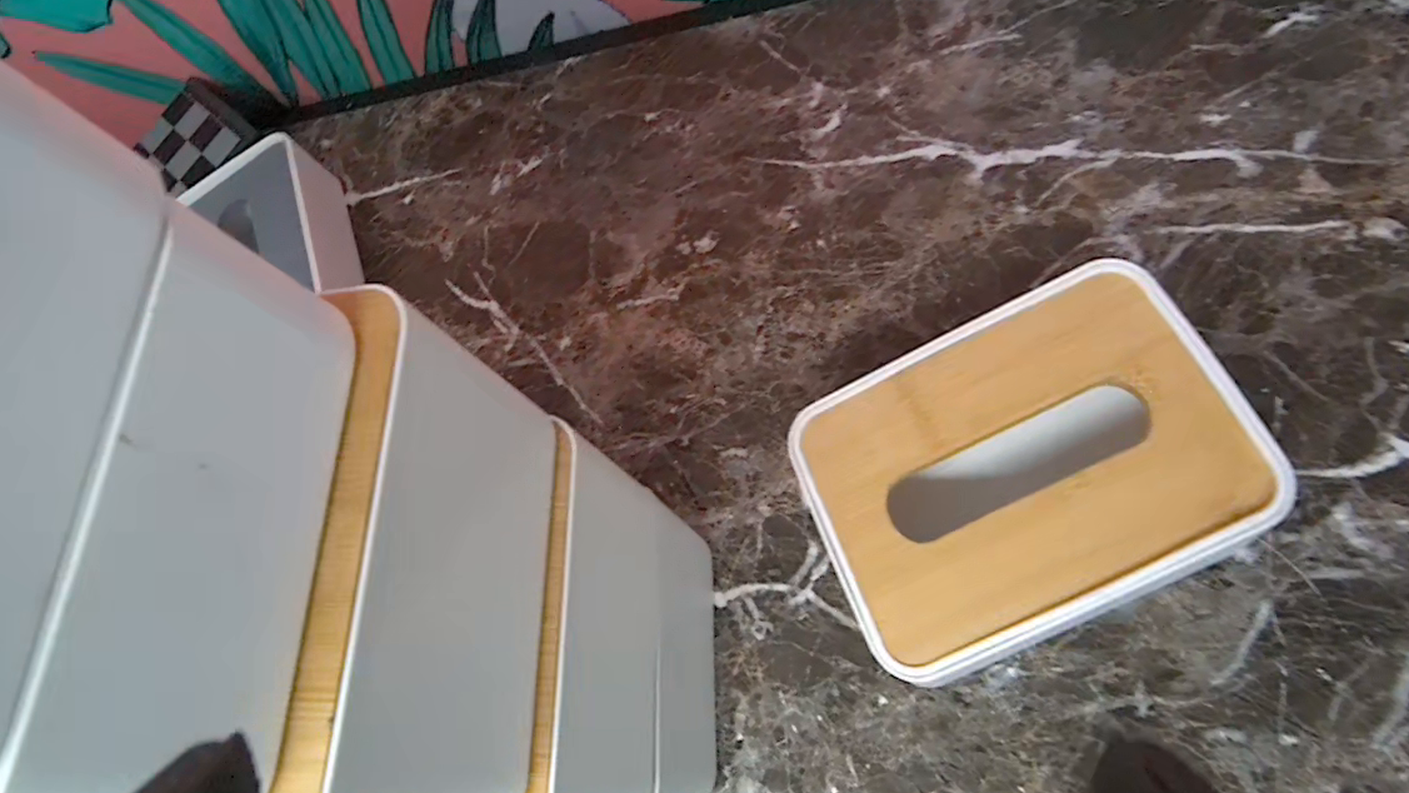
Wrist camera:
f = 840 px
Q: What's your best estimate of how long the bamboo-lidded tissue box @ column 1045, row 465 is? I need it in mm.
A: about 181 mm
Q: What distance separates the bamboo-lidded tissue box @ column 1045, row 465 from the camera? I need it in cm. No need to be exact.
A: about 37 cm
